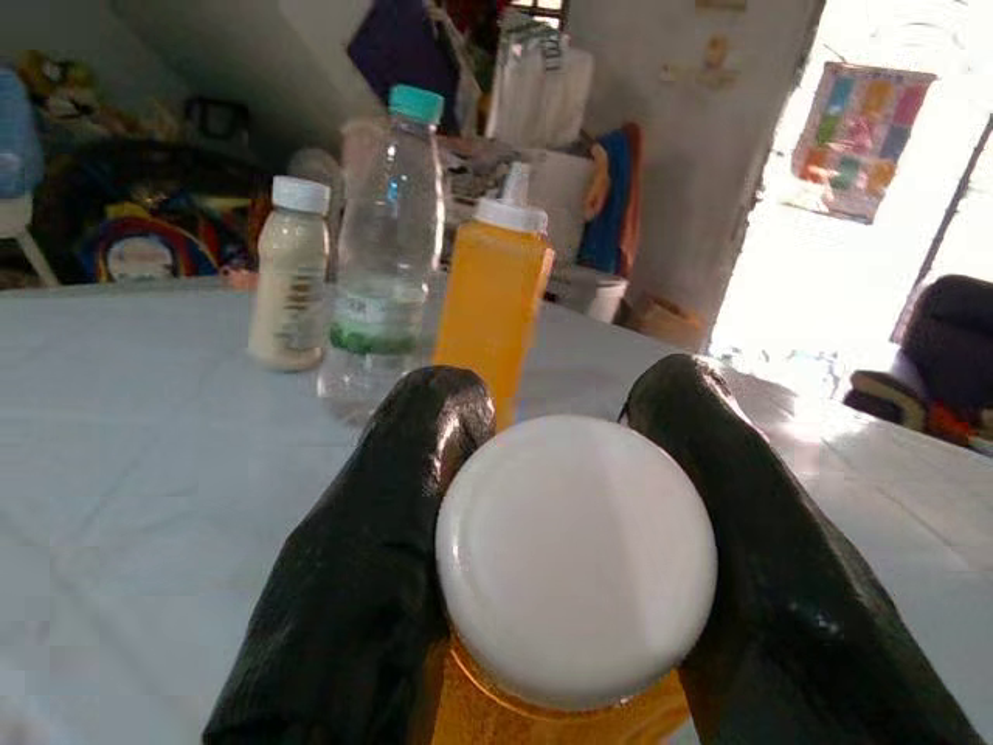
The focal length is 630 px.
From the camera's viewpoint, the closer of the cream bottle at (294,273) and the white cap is the white cap.
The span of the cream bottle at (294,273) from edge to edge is 1.8 in.
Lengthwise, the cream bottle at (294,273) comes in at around 5.1 in.
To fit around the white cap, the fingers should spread 1.1 in.
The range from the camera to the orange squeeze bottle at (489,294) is 12.6 in.
